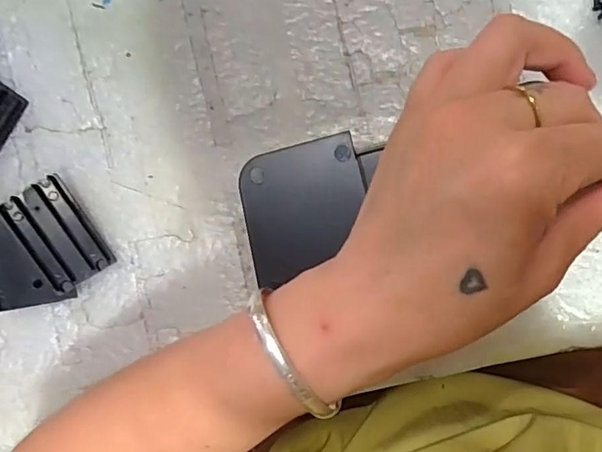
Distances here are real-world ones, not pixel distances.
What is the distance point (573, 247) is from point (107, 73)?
0.830 ft

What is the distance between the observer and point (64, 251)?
11.41 inches

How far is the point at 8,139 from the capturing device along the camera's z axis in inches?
12.04

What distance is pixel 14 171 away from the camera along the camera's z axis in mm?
309

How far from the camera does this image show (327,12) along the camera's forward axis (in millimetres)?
271

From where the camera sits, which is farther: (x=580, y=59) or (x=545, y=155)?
(x=580, y=59)

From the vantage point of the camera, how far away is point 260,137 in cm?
27.8

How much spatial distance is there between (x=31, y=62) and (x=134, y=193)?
0.09 m

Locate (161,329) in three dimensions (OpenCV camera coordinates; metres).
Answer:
(-0.076, 0.059, 0.287)

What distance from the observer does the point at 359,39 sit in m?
0.27

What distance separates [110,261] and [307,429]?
0.551 ft

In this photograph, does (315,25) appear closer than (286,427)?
Yes

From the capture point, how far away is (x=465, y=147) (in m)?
0.14

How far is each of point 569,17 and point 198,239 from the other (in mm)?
223

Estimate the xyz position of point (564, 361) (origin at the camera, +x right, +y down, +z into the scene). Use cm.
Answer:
(19.7, 10.1, 34.1)

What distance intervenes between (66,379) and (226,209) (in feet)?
0.44

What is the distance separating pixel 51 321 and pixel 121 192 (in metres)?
0.08

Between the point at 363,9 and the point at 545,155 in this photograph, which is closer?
the point at 545,155

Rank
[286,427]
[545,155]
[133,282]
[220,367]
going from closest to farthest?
1. [545,155]
2. [220,367]
3. [133,282]
4. [286,427]

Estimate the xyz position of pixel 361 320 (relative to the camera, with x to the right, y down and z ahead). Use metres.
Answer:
(0.021, 0.031, 0.161)

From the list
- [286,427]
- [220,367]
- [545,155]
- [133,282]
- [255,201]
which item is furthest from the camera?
[286,427]

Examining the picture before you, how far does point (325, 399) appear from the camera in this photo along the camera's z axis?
0.17m

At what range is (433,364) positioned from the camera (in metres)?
0.25
